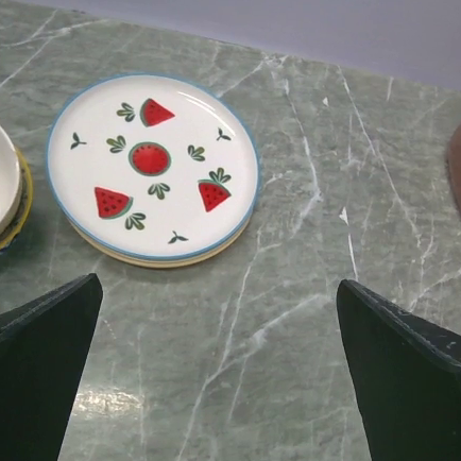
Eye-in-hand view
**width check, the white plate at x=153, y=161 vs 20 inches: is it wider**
no

